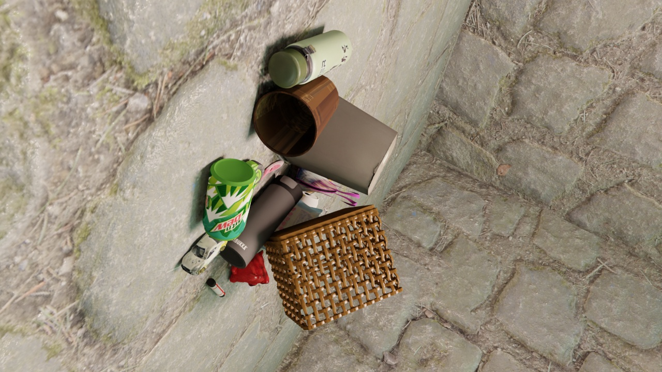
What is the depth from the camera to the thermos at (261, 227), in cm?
111.7
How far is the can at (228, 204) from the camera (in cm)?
88.8
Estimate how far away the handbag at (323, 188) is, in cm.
123.8
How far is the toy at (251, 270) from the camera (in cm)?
124.1
